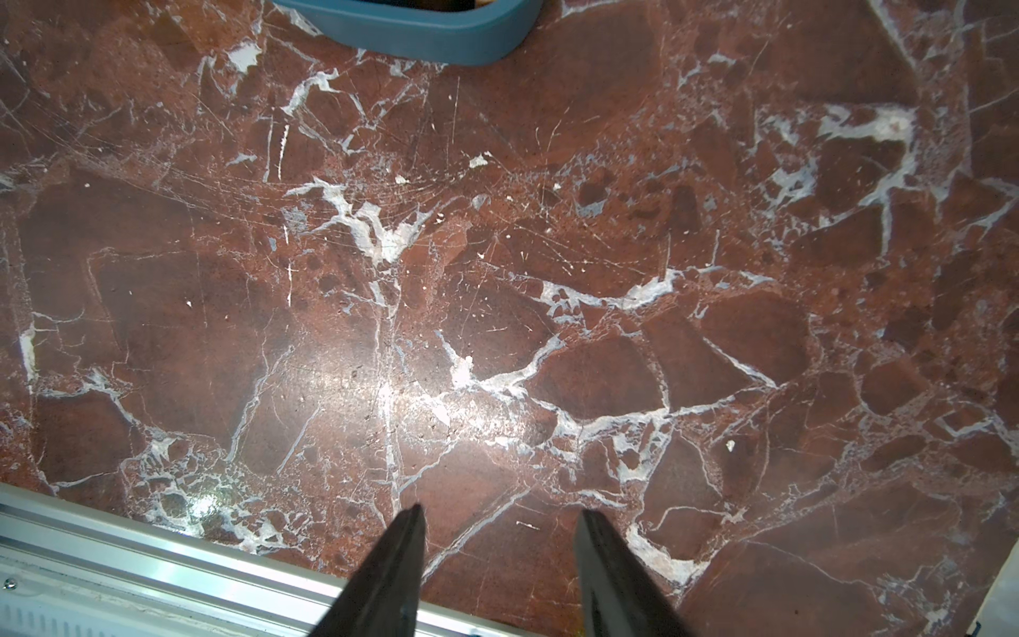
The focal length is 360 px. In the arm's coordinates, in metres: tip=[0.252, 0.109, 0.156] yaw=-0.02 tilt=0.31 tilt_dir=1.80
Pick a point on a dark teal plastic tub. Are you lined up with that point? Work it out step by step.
Dark teal plastic tub: pixel (468, 38)
Going straight down, the gripper lands at: (518, 361)
Gap right in the picture ≈ -0.022 m
Gap up in the picture ≈ 0.159 m
Picture right, in the arm's axes = (cos(yaw), sin(yaw)) = (cos(-0.02), sin(-0.02)) = (1.000, -0.020)
Picture up, in the arm's axes = (-sin(yaw), cos(yaw)) = (0.020, 1.000)
Move = gap right × picture right + gap up × picture up = -0.022 × (1.000, -0.020) + 0.159 × (0.020, 1.000) = (-0.019, 0.159) m
Goal = tip + move = (0.252, 0.109) + (-0.019, 0.159) = (0.233, 0.268) m
Distance to move = √((-0.019)² + 0.159²) = 0.160 m
Lined up (within 0.02 m)? 0.160 ≥ 0.02, so no
